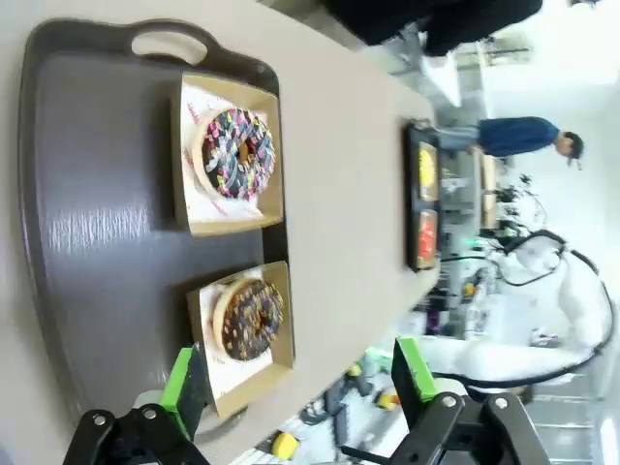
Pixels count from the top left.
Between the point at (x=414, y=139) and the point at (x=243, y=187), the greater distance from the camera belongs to the point at (x=414, y=139).
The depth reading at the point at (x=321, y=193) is 0.519 m.
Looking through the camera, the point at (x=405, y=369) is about 0.122 m away.
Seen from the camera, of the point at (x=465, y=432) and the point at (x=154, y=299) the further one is the point at (x=154, y=299).
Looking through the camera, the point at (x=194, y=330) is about 0.320 m away.
